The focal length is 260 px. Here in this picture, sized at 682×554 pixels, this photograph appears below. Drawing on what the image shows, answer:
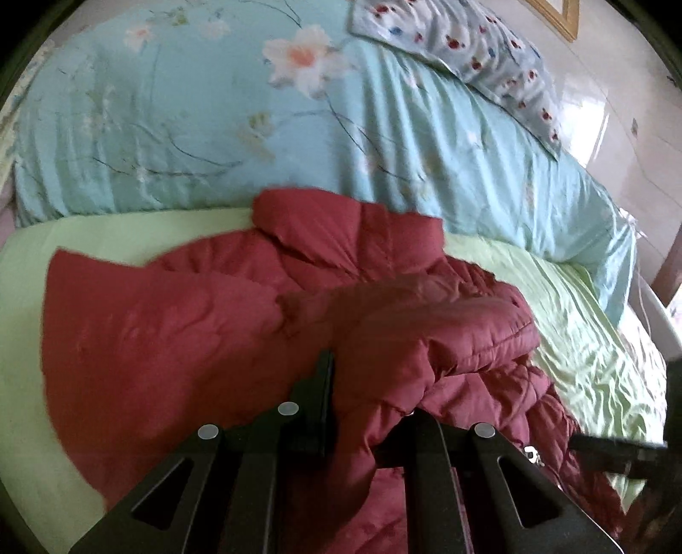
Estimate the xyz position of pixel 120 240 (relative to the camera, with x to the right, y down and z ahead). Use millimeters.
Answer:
(-320, -58, 284)

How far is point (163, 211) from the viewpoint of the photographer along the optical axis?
0.347 m

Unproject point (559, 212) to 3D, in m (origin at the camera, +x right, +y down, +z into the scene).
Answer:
(0.590, -0.183, 0.528)

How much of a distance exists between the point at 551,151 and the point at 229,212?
2.296ft

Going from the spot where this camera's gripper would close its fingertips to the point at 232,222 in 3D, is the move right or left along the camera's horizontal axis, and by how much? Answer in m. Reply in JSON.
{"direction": "left", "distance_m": 0.160}

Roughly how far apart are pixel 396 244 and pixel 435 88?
255 millimetres

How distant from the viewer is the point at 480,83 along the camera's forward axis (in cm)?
31.6

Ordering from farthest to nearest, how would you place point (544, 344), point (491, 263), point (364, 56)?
point (491, 263)
point (544, 344)
point (364, 56)

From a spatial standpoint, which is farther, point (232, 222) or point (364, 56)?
point (232, 222)

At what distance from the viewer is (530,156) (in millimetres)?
407

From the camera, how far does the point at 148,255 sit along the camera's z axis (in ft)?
0.931

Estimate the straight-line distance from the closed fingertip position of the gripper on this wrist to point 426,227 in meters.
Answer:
0.272

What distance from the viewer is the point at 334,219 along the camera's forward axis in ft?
1.066

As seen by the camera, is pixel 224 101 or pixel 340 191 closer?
pixel 224 101

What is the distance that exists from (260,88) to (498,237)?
1.626 feet

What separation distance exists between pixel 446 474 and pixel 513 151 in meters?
0.541

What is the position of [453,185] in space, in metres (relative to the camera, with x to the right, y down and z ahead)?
(0.180, -0.154, 0.386)

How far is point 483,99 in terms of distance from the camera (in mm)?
341

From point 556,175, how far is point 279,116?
64.2 cm

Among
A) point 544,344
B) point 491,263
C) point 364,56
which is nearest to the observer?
point 364,56

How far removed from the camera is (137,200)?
32.4cm

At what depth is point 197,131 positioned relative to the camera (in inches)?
11.13

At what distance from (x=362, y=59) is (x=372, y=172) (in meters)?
0.170

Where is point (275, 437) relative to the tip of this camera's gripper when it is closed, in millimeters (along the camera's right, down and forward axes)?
(-18, 8, -68)

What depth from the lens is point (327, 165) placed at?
346 millimetres

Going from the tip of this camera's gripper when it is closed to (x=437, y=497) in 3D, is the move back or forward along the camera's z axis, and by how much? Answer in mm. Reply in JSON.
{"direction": "back", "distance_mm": 91}

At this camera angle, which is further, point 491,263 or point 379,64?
point 491,263
